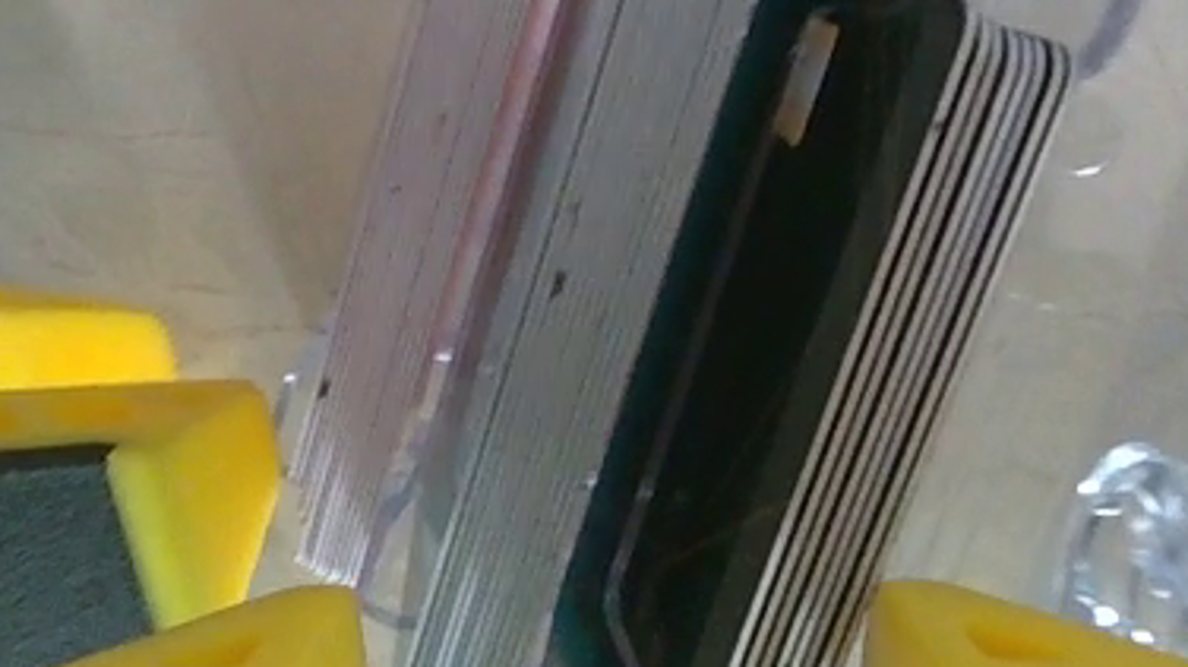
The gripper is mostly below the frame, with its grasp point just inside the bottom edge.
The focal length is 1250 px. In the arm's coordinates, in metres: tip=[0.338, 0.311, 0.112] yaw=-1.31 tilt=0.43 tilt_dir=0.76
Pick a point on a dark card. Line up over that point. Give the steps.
Dark card: at (763, 466)
Where the gripper would land: (642, 577)
Offset right in the image: about 0.012 m
Offset up in the image: about 0.012 m
Image right, in the arm's axes = (cos(yaw), sin(yaw)) = (cos(-1.31), sin(-1.31)) = (0.258, -0.966)
Image up, in the arm's axes = (-sin(yaw), cos(yaw)) = (0.966, 0.258)
Move = offset right * image right + offset up * image up = 0.012 * (0.258, -0.966) + 0.012 * (0.966, 0.258) = (0.015, -0.008) m
Goal = tip + move = (0.338, 0.311) + (0.015, -0.008) = (0.353, 0.303) m
Length of the move = sqrt(0.015^2 + (-0.008)^2) = 0.017 m
Lined up to begin with (within 0.02 m)? 0.017 < 0.02, so yes
